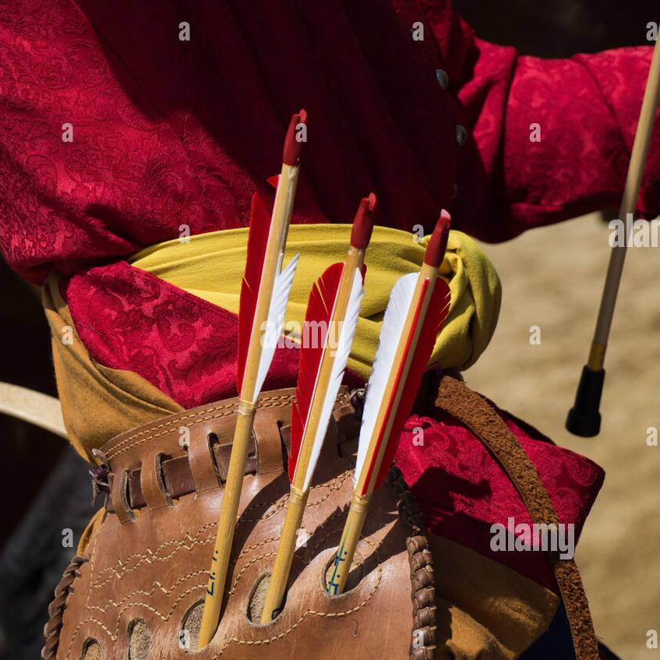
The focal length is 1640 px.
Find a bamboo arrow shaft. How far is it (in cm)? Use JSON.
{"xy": [245, 407], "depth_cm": 94.3}
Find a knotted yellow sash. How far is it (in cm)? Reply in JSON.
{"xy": [325, 249], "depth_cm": 102.2}
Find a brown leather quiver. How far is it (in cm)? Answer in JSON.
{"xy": [178, 543], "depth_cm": 99.9}
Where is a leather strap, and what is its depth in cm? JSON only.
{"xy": [534, 504], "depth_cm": 100.2}
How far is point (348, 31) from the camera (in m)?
1.047
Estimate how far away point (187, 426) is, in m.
1.006
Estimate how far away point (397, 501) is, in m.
0.960
